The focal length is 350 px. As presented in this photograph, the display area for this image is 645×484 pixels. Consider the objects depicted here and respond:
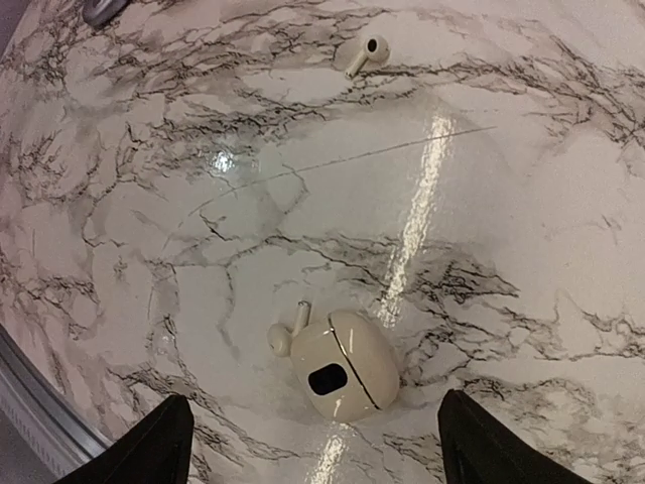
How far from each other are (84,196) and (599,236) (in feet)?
1.18

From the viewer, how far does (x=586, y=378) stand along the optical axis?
0.433 feet

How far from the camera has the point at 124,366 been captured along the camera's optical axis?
21.7cm

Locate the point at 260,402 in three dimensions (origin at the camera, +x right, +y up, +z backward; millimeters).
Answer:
(-31, -93, -183)

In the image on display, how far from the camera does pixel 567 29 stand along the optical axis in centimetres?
14.8

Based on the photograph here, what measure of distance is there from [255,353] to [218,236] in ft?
0.23

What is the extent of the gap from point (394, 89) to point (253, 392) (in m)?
0.19

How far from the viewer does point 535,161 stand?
152 millimetres

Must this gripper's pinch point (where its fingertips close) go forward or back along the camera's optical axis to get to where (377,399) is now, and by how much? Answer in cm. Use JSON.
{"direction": "forward", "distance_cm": 5.1}

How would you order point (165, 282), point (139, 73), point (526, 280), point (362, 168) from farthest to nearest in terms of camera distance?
point (139, 73), point (165, 282), point (362, 168), point (526, 280)

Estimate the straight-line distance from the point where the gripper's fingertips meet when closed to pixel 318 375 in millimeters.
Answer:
59

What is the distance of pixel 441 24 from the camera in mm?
173

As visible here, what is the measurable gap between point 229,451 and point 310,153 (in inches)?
7.37

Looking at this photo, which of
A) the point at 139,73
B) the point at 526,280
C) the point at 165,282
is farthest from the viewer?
the point at 139,73

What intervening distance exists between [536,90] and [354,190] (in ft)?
0.40

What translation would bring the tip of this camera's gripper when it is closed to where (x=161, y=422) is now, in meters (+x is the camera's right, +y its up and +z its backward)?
(-0.040, 0.005, 0.019)

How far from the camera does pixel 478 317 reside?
0.15m

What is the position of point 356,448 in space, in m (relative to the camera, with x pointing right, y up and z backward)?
(0.023, -0.113, -0.165)

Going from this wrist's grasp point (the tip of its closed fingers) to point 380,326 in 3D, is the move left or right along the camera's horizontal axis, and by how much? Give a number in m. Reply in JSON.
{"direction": "right", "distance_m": 0.032}

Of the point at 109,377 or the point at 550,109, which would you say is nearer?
the point at 550,109

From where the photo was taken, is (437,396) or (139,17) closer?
(437,396)

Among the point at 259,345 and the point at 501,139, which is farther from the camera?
the point at 259,345

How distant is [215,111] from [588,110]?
230 millimetres

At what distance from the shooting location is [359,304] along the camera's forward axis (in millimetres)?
173

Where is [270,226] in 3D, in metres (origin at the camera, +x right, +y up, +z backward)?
(-0.024, 0.007, -0.192)

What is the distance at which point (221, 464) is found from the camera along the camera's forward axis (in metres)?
0.19

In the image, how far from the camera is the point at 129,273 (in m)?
0.22
